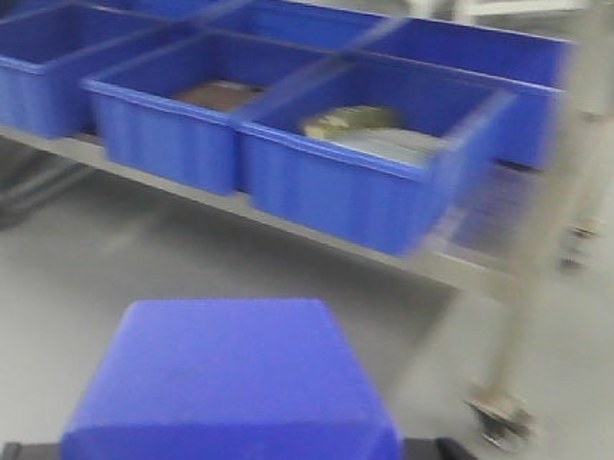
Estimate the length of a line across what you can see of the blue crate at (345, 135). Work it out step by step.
True size ≈ 44.1 cm
Edge pixels: (268, 109), (478, 181)
Size in pixels = sqrt((478 - 268)^2 + (181 - 109)^2) = 222 px
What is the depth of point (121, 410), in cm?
9.7
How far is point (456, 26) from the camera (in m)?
1.689
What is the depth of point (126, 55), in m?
1.724
